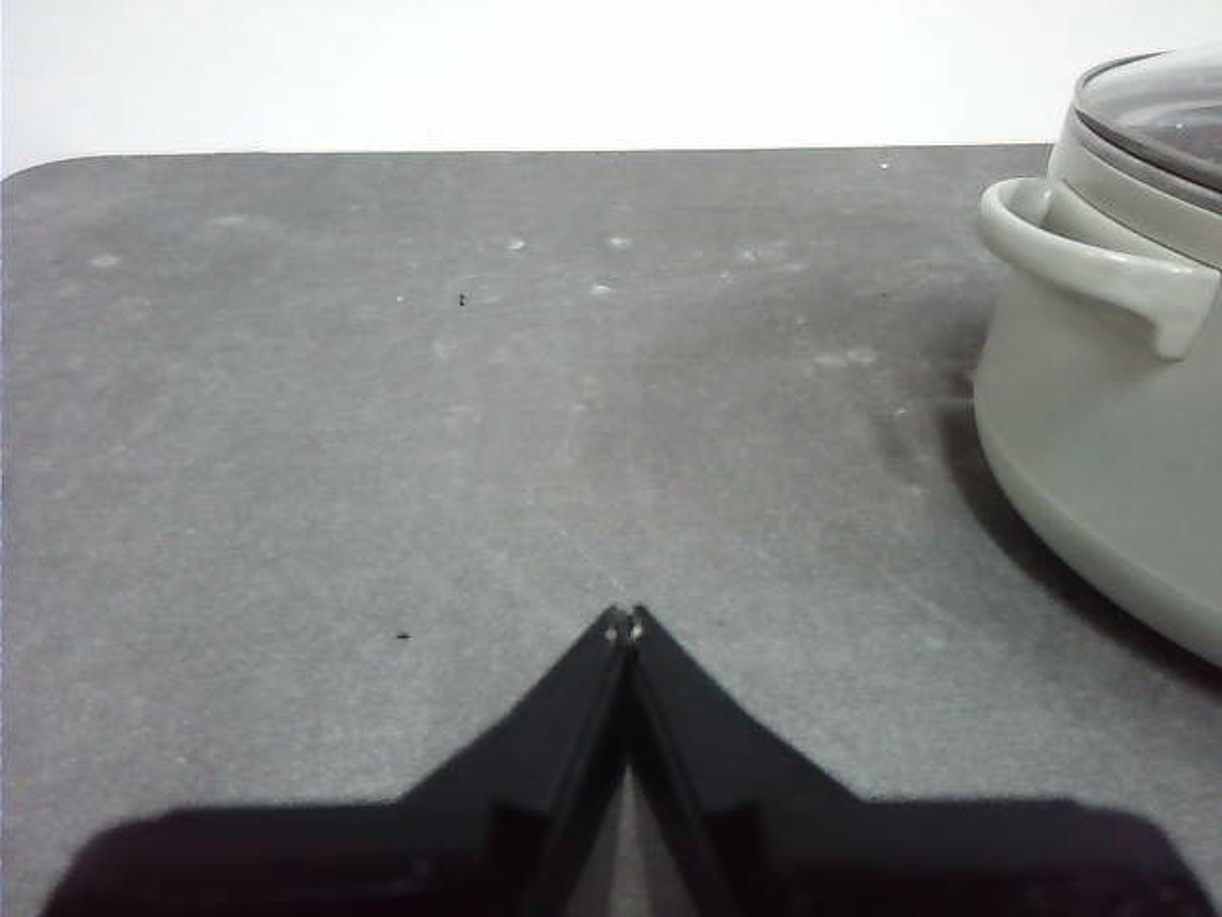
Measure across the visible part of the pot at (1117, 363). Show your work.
Real size ≈ 18.1 cm
Edges: (1096, 67), (1096, 587)
Apparent size = 587 - 67 = 520 px
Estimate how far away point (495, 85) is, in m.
0.674
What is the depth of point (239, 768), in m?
0.232
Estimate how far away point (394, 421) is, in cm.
37.1
